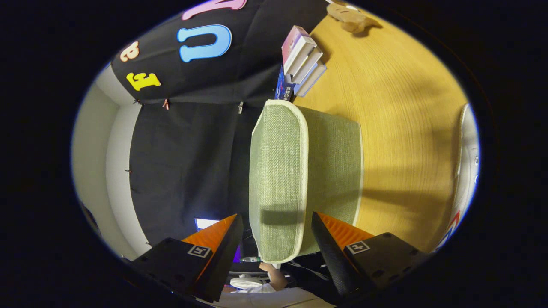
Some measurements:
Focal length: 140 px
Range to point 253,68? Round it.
71 cm

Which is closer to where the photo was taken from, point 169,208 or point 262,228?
point 262,228

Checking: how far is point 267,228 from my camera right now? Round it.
14 cm

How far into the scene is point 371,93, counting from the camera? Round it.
18 cm

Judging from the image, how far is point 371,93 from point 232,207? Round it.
112 cm

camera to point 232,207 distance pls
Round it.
100 cm

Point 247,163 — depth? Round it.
105 cm

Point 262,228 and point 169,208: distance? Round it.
121 cm

